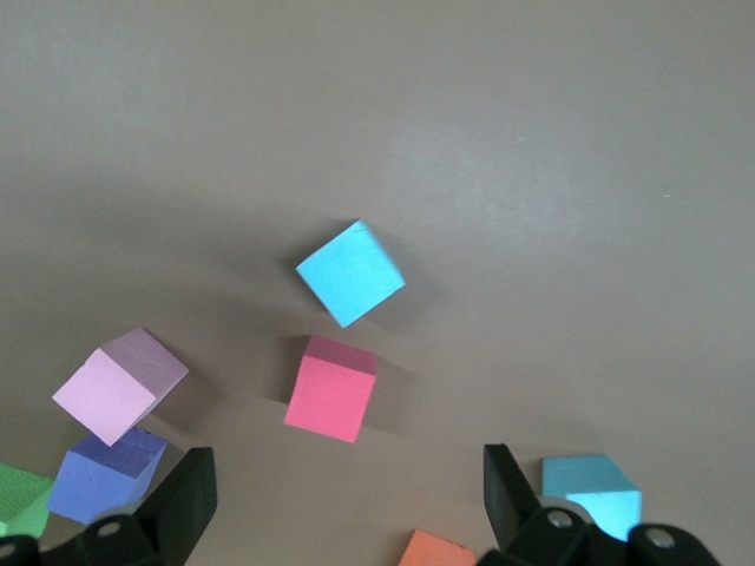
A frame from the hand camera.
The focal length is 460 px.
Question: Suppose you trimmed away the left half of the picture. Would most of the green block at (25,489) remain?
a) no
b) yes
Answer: a

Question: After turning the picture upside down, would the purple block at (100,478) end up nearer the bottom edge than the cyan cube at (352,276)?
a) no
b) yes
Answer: a

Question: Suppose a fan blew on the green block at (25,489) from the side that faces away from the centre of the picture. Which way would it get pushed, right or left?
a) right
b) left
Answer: a

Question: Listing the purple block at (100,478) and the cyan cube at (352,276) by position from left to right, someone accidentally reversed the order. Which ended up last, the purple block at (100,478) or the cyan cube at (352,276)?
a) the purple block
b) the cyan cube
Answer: a

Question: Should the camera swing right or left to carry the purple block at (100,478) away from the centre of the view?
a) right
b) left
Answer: a

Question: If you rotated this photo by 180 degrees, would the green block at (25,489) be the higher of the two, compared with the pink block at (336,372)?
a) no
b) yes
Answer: b

